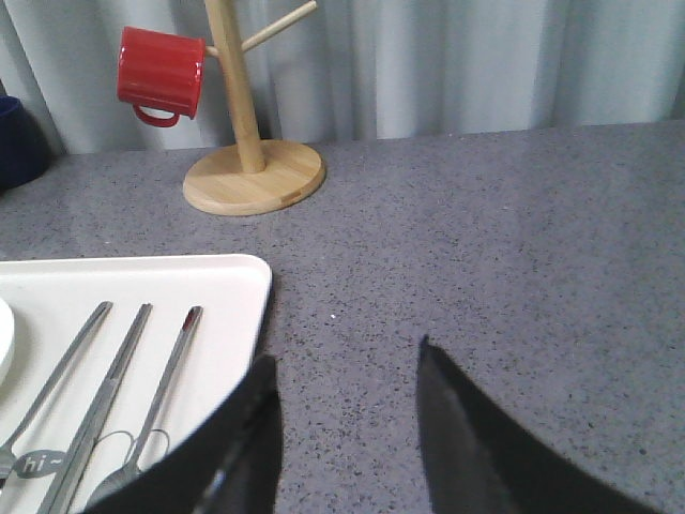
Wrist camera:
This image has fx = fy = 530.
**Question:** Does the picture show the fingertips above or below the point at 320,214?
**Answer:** below

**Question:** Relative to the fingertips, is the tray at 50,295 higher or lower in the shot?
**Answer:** higher

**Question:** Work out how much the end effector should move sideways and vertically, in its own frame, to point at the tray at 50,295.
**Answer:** left: 23.8 centimeters and down: 11.7 centimeters

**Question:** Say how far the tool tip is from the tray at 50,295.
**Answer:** around 39.1 centimeters

